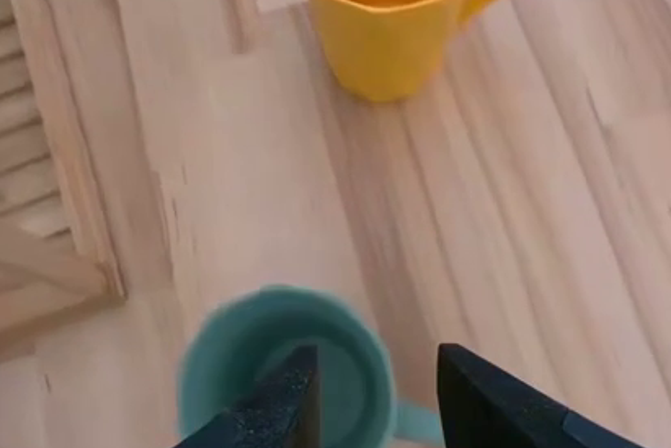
Q: From the camera's view, which way should the handle at pixel (420, 427) be slid if it is meant to get closer to the green mug at pixel (284, 318) sideways: left or right?
A: left
Q: If the green mug at pixel (284, 318) is nudged a bit to the right in the camera view, does the horizontal gap between it and the yellow-rimmed mug at pixel (391, 17) shrink?
A: yes
Q: Ranked by vertical place in the image, with rank 1 nearest the top edge, which of the handle at pixel (420, 427) or the green mug at pixel (284, 318) has the higher-numbered rank?
A: the handle
